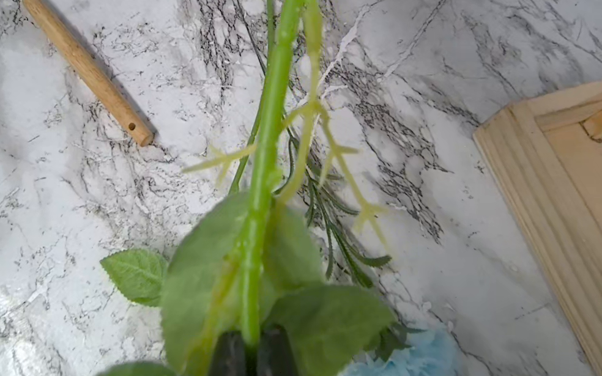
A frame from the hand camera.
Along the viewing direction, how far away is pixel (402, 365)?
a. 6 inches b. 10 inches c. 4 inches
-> b
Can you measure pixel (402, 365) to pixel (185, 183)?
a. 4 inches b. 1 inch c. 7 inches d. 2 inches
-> c
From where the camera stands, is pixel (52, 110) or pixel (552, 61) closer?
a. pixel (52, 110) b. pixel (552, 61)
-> a
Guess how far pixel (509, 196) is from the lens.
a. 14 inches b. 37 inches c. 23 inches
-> a
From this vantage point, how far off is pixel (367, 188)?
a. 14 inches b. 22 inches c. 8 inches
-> a
